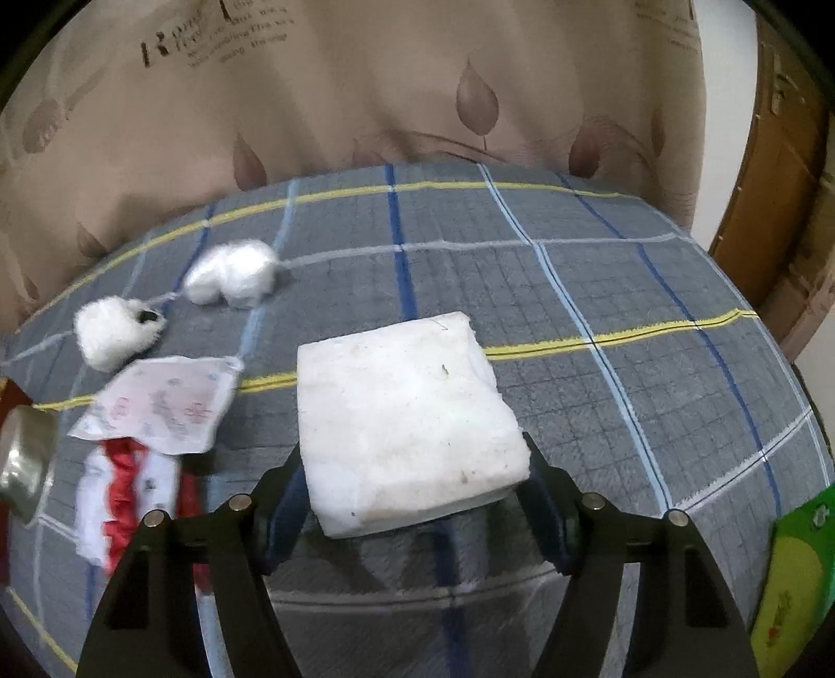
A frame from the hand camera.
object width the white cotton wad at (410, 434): 6.9 cm.
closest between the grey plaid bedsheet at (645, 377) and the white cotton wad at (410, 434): The white cotton wad.
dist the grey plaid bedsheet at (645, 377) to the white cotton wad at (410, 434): 14.2 cm.
